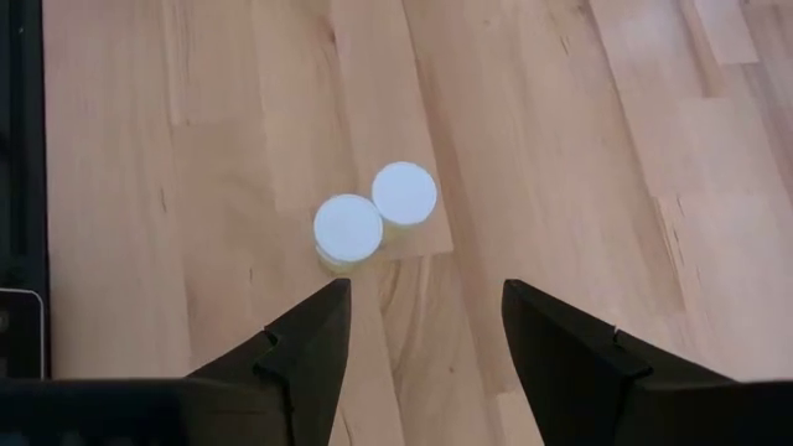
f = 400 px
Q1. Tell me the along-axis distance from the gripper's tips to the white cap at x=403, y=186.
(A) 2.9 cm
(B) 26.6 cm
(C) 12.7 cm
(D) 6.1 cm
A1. D

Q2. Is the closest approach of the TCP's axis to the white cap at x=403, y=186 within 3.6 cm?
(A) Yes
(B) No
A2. A

